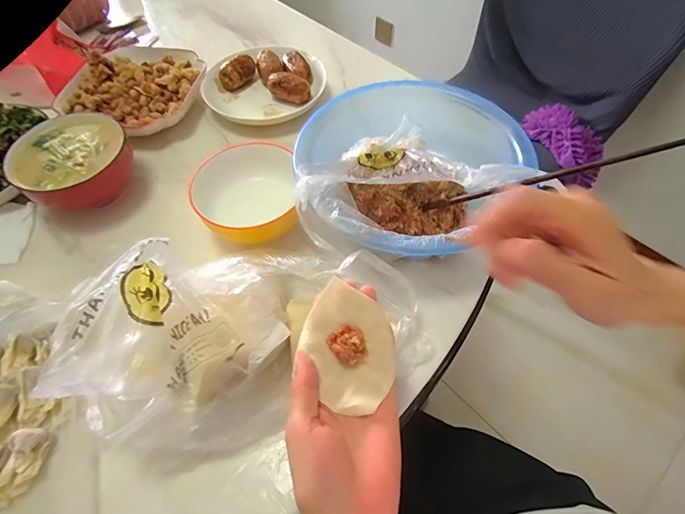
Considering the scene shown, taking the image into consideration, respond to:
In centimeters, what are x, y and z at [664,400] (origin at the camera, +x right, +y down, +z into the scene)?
(88.6, 39.5, 105.7)

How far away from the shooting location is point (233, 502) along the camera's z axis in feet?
0.987

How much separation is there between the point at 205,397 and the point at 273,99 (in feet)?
1.417

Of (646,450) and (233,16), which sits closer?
(233,16)

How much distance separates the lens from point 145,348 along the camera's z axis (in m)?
0.277

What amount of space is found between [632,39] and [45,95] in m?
1.181

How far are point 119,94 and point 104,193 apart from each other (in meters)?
0.182

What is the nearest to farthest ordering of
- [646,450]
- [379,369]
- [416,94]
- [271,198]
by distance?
[379,369], [271,198], [416,94], [646,450]

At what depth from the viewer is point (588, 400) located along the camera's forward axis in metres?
1.093

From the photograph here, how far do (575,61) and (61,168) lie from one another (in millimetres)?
1122

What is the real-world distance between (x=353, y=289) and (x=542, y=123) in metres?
0.957

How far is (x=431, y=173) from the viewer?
1.305ft

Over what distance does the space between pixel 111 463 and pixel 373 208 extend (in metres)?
0.334

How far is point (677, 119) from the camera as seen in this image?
1.123 m

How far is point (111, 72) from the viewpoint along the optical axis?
0.555 metres

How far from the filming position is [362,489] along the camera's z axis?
0.238 metres

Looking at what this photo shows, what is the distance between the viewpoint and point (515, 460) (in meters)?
0.535

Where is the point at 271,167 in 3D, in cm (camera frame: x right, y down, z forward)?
(-7.9, -10.0, 43.0)

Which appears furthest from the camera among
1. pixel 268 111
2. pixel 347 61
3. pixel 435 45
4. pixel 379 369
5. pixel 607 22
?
pixel 435 45

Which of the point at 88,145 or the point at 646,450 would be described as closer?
the point at 88,145

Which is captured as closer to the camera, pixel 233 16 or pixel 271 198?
pixel 271 198

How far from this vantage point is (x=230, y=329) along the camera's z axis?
293 mm

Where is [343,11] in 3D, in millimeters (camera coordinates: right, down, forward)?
(4, -1112, 1740)
